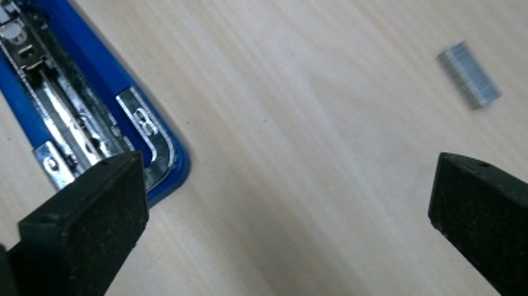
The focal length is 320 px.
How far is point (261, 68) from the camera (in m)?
0.17
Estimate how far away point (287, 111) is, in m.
0.17
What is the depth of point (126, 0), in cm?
17.4
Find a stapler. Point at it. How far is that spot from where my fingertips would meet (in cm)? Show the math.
Where the fingertips would meet: pixel (285, 163), depth ≈ 11.2 cm
Stapler: pixel (89, 118), depth ≈ 13.8 cm
Forward = object depth - fingertip depth = 13.8 - 11.2 = 2.6 cm
Right of the fingertips ≈ -8.4 cm
Down from the fingertips ≈ -1.8 cm
Straight-line distance = sqrt(forward^2 + right^2 + down^2) = sqrt(2.6^2 + (-8.4)^2 + (-1.8)^2) = 9.0 cm
